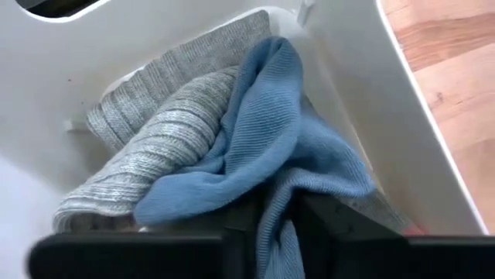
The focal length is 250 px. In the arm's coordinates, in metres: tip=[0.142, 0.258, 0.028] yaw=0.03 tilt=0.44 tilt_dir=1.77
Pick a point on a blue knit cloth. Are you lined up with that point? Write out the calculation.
Blue knit cloth: pixel (271, 147)
Spot straight below the gripper: (272, 185)
Error right in the picture ≈ -0.001 m
Error up in the picture ≈ 0.015 m
Picture right, in the arm's axes = (cos(yaw), sin(yaw)) = (cos(0.03), sin(0.03)) = (1.000, 0.030)
Picture up, in the arm's axes = (-sin(yaw), cos(yaw)) = (-0.030, 1.000)
Move = error right * picture right + error up * picture up = -0.001 * (1.000, 0.030) + 0.015 * (-0.030, 1.000) = (-0.001, 0.015) m
Target = tip + move = (0.142, 0.258) + (-0.001, 0.015) = (0.141, 0.273) m
Distance to move = sqrt((-0.001)^2 + 0.015^2) = 0.015 m
Lined up (within 0.02 m)? 0.015 < 0.02, so yes
